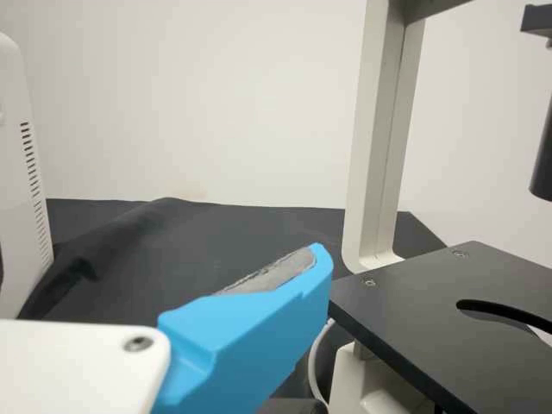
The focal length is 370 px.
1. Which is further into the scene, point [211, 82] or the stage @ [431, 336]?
point [211, 82]
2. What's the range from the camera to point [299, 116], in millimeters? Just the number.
1021
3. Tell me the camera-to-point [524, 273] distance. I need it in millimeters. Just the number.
282
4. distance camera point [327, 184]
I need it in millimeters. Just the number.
1074
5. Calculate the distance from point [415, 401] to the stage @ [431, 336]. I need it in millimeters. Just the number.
91
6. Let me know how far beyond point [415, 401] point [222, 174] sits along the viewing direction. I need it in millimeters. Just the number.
820
